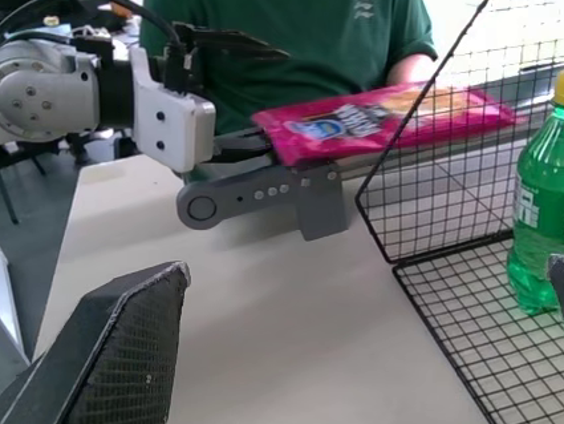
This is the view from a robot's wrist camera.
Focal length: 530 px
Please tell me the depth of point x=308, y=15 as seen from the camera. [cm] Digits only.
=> 86.2
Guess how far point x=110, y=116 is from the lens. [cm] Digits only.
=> 36.4
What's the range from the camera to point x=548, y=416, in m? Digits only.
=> 0.267
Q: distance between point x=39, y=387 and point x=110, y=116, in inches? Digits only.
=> 12.8
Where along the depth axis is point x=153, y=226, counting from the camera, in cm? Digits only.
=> 51.9
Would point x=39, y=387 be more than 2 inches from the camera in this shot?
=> yes
